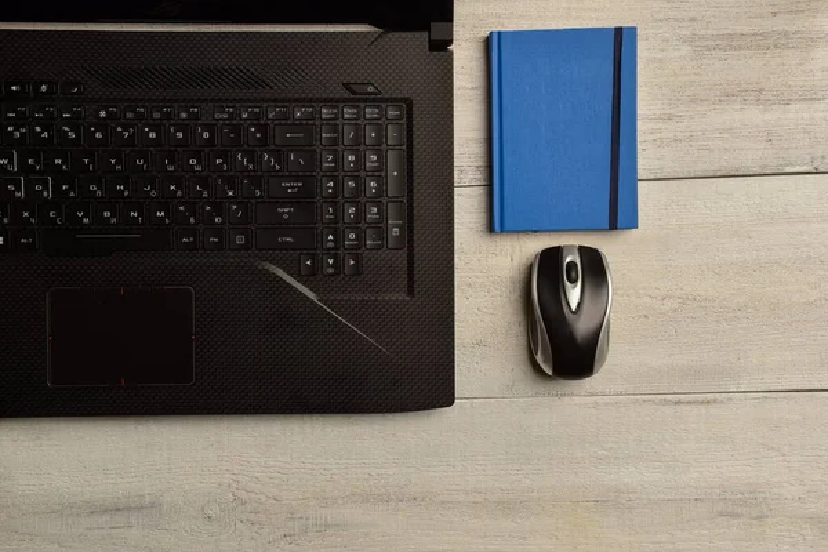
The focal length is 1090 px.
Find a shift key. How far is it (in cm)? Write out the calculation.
Position in the image: (286, 213)
Opposite edges: (255, 214), (315, 213)
Span in pixels = sqrt((315 - 255)**2 + (214 - 213)**2) = 60 px
Actual span ~ 4.3 cm
Depth = focal length * actual span / span in pixels = 1090 * 4.3 / 60 = 78.1 cm
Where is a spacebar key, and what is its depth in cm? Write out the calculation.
Position in the image: (104, 242)
Opposite edges: (43, 244), (171, 240)
Span in pixels = sqrt((171 - 43)**2 + (244 - 240)**2) = 128 px
Actual span ~ 9.2 cm
Depth = focal length * actual span / span in pixels = 1090 * 9.2 / 128 = 78.3 cm
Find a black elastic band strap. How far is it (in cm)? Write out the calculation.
Position in the image: (616, 130)
Opposite edges: (613, 229), (618, 26)
Span in pixels = sqrt((618 - 613)**2 + (229 - 26)**2) = 203 px
Actual span ~ 14.9 cm
Depth = focal length * actual span / span in pixels = 1090 * 14.9 / 203 = 80.0 cm
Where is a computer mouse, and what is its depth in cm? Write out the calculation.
Position in the image: (570, 311)
Opposite edges: (569, 378), (572, 246)
Span in pixels = sqrt((572 - 569)**2 + (378 - 246)**2) = 132 px
Actual span ~ 9.4 cm
Depth = focal length * actual span / span in pixels = 1090 * 9.4 / 132 = 77.6 cm
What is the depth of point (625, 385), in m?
0.811
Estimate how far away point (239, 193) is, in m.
0.785
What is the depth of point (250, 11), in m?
0.795
